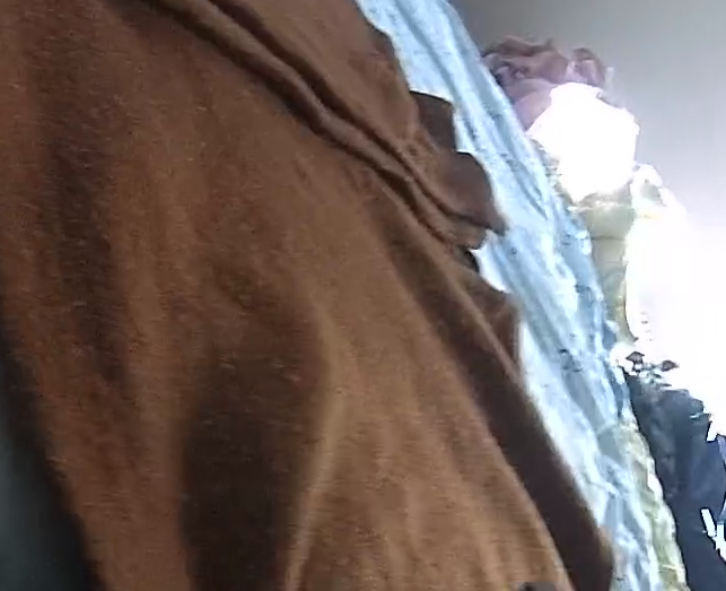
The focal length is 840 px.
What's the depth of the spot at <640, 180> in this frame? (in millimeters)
1238 millimetres
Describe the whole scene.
Folded brown fabric takes up most of the view, with a light blue patterned cloth just behind it. Further back on the right are pale yellow, pinkish and dark blue materials, partly washed out by strong light. A plain greyish surface fills the upper right corner.
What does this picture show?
It shows a close view of brown fabric with other crumpled cloth behind it and a very bright patch of light on the right.
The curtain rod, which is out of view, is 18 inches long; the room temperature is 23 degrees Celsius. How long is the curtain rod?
18 inches
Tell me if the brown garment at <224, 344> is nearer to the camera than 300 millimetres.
Yes
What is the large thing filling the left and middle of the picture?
It is a piece of brown cloth with folds, perhaps a garment.
